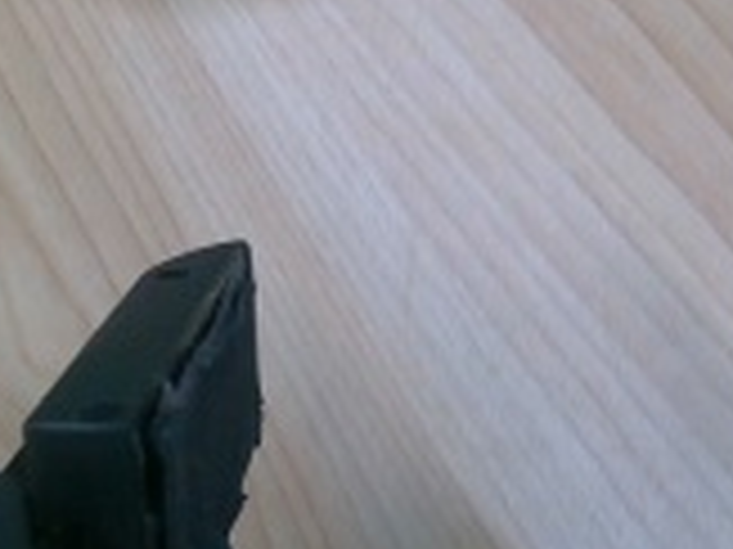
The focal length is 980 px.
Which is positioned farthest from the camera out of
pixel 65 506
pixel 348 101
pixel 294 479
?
pixel 348 101

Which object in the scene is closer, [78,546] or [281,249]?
[78,546]

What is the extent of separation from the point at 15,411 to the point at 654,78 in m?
0.12

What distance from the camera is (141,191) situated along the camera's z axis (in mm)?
158

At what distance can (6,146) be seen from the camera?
6.22 inches

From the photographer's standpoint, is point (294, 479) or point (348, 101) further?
point (348, 101)

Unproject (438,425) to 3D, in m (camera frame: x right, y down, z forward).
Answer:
(0.011, 0.023, 0.149)

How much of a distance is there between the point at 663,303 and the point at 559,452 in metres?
0.03

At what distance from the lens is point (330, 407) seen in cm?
14.8

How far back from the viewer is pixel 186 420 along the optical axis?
7.5 cm

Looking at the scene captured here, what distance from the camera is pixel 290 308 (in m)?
0.15

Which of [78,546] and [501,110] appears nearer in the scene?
[78,546]

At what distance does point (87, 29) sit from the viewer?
0.550 ft

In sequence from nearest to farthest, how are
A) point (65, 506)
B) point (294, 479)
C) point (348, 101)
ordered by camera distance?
point (65, 506)
point (294, 479)
point (348, 101)

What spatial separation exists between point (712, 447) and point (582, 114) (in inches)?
2.43

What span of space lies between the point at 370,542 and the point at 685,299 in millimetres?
65

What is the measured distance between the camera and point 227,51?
169 mm

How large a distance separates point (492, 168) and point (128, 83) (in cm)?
6.2

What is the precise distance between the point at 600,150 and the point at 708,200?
0.83 inches

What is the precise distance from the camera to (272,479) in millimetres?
144

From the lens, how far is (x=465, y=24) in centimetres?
17.7

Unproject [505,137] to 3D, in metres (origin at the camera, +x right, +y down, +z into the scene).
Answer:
(0.025, -0.024, 0.168)

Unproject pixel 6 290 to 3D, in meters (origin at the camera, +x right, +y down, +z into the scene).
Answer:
(-0.053, 0.002, 0.149)
